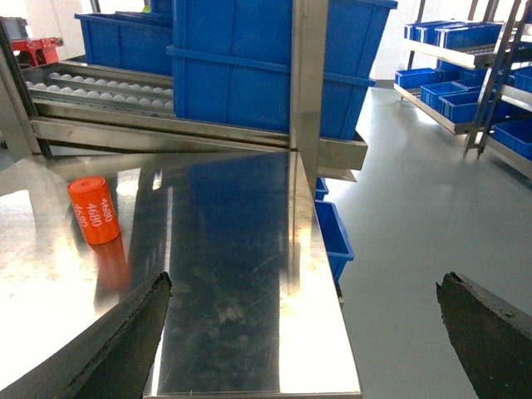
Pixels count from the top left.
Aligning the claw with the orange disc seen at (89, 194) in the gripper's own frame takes 249 mm left and 130 mm down.
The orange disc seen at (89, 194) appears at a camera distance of 423 mm.
